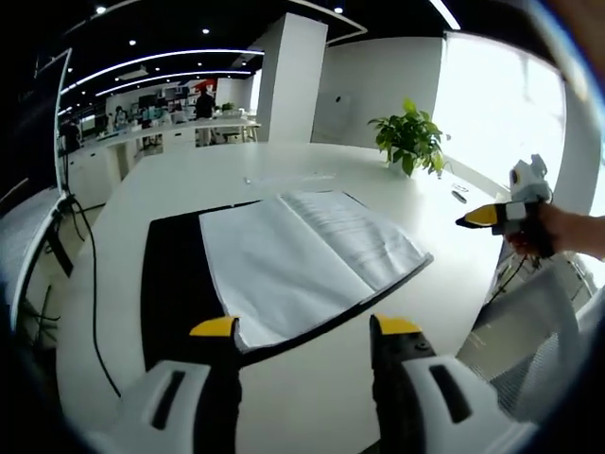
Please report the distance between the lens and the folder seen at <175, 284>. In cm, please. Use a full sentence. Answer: The folder seen at <175, 284> sits 22.0 cm from the camera.
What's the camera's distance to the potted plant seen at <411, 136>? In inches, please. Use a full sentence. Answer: The camera is separated from the potted plant seen at <411, 136> by 28.8 in.
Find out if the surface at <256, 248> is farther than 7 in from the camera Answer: yes
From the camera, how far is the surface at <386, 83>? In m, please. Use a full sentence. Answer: The depth of the surface at <386, 83> is 2.260 m.
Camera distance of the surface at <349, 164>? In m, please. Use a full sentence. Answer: Seen from the camera, the surface at <349, 164> lies at a depth of 0.867 m.
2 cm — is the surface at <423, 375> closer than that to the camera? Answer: no
